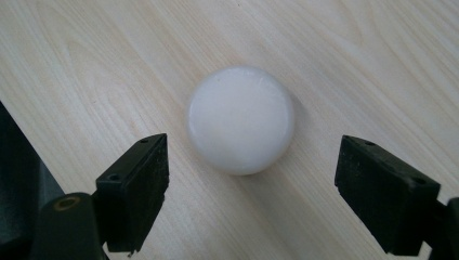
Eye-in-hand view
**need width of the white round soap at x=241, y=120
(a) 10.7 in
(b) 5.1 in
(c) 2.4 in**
c

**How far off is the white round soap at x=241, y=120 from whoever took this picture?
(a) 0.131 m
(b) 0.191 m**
a

